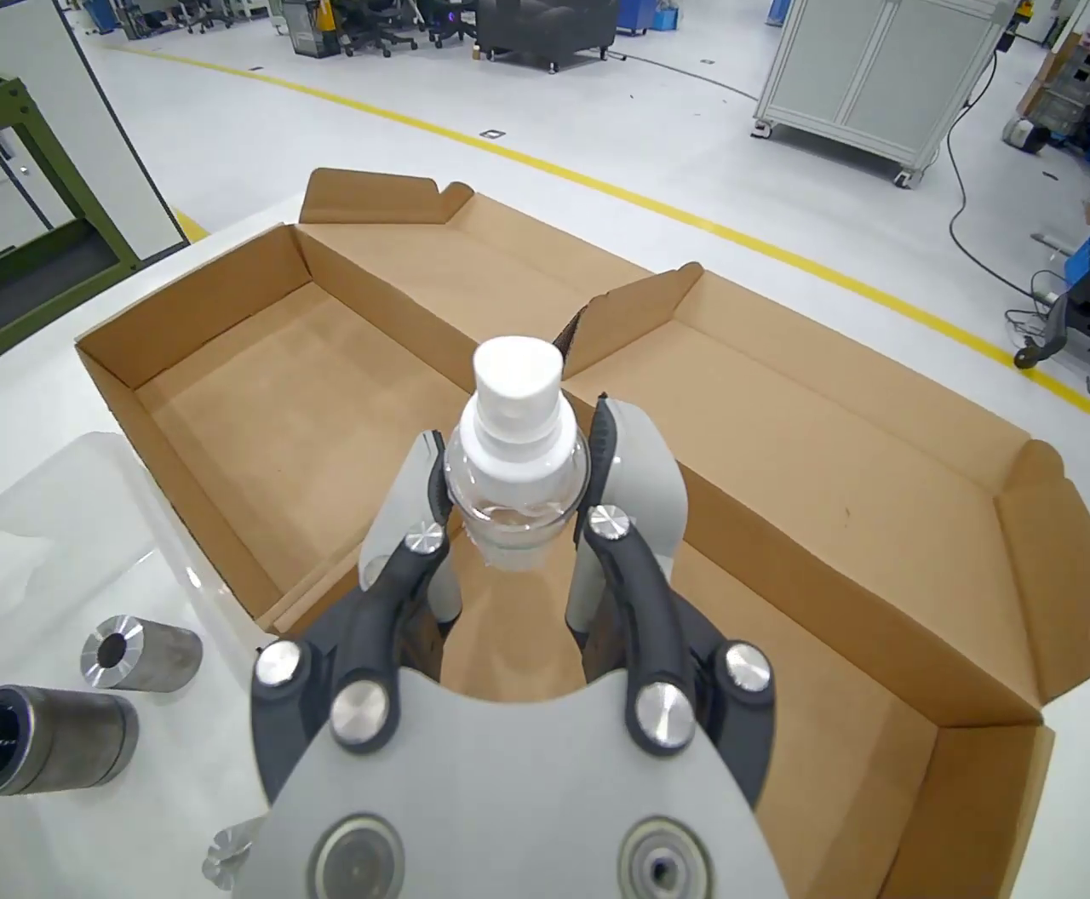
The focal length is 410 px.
(1) If the smaller silver cylinder @ 126,654 and the bottle @ 516,466 were towed in a line straight toward the camera, would the smaller silver cylinder @ 126,654 be in front?
A: no
B: yes
Solution: A
(2) If a background remover erased everything farther away than the nearer of the bottle @ 516,466 and the smaller silver cylinder @ 126,654, would the bottle @ 516,466 be erased?
A: no
B: yes
Solution: A
(3) If the box @ 903,551 were knocked straight sideways toward the farther of the photo's left and right edges, which edge would it head for, right or left?
A: left
B: right
Solution: A
(4) To place a cup beside the bottle @ 516,466 on the side away from the smaller silver cylinder @ 126,654, should it go right or left of the bottle @ 516,466 in the image?
A: left
B: right
Solution: B
(5) Measuring distance in pixels from the image's bottom edge, which of the bottle @ 516,466 or the smaller silver cylinder @ 126,654 is closer?
A: the bottle
B: the smaller silver cylinder
Solution: B
(6) With y pointing up, when moving the mouse from the bottle @ 516,466 to the smaller silver cylinder @ 126,654, is the vertical offset negative or positive?
A: negative
B: positive
Solution: A
